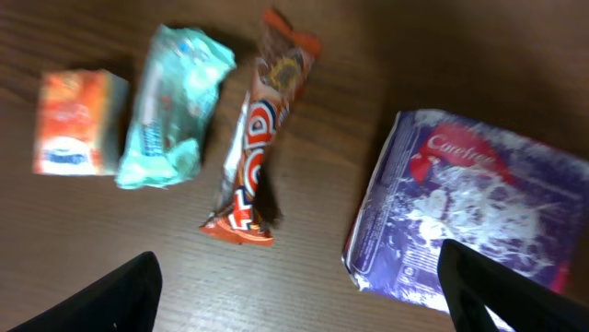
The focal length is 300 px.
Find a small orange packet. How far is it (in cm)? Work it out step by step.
Position in the image: (83, 93)
Edges: (74, 174), (85, 70)
Size in pixels = sqrt((85 - 74)^2 + (174 - 70)^2) = 105 px
True size: about 7.4 cm
Depth = focal length * true size / size in pixels = 300 * 7.4 / 105 = 21.1 cm
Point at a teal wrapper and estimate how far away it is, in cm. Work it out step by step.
Position in the image: (189, 65)
Edges: (154, 186), (200, 31)
Size in pixels = sqrt((200 - 154)^2 + (186 - 31)^2) = 162 px
True size: about 10.8 cm
Depth = focal length * true size / size in pixels = 300 * 10.8 / 162 = 20.0 cm
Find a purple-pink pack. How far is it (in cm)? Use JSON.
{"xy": [475, 185], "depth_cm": 17.5}
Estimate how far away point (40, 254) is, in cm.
23.2
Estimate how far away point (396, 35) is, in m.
0.24
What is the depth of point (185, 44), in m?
0.20
